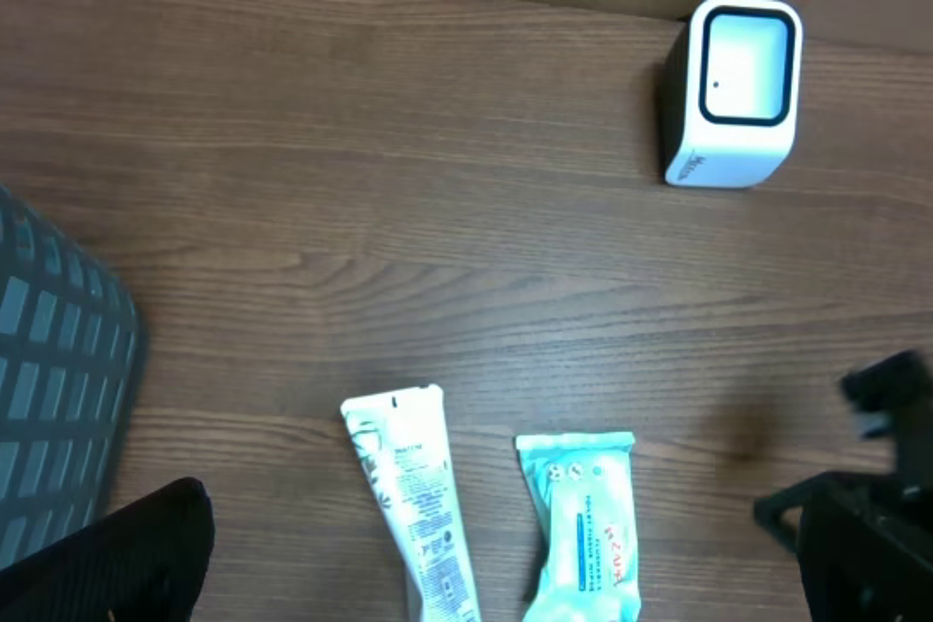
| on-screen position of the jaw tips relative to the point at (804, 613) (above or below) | above |
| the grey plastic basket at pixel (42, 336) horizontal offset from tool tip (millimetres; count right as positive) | -218 |
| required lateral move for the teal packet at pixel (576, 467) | right |
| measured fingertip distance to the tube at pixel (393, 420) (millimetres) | 299 |
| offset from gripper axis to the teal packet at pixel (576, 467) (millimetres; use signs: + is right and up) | 55, -199 |
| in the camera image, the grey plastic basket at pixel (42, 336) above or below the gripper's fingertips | above |
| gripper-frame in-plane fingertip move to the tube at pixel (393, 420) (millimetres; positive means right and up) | -71, -163 |
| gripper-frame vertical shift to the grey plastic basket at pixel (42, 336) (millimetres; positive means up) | -55 |
